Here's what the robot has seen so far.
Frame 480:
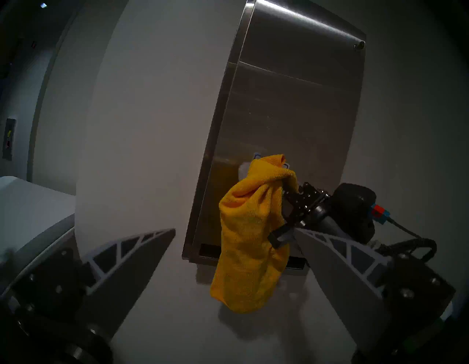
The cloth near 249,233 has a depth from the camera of 9.5 inches.
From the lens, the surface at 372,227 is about 6.9 inches away.
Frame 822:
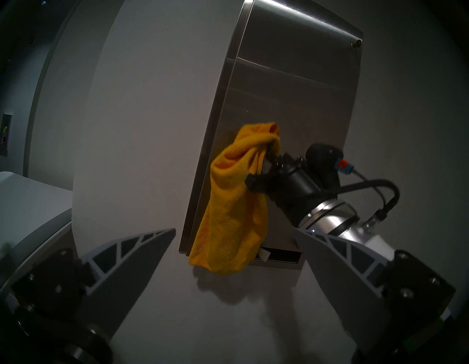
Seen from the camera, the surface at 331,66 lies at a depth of 14.4 inches.
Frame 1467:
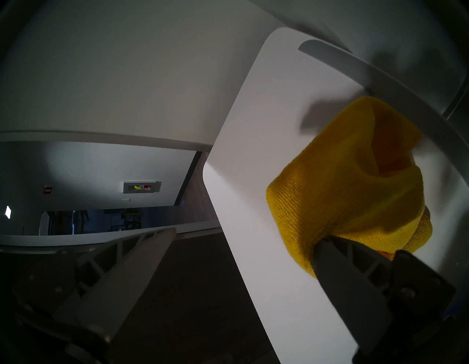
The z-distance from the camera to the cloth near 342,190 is 3.6 inches.
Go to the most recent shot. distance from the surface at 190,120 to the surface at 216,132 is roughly 4.3 inches
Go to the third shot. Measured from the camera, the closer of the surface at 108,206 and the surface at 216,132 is the surface at 216,132.
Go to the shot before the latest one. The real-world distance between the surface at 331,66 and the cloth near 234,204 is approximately 15.1 inches.
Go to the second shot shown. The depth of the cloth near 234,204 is 10.9 inches.
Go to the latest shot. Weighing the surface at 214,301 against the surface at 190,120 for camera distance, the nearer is the surface at 190,120.
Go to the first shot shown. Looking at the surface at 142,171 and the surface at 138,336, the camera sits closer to the surface at 142,171.
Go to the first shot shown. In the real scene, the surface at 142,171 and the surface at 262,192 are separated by 11.2 inches, point to point.
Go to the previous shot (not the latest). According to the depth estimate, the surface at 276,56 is 13.5 inches from the camera.
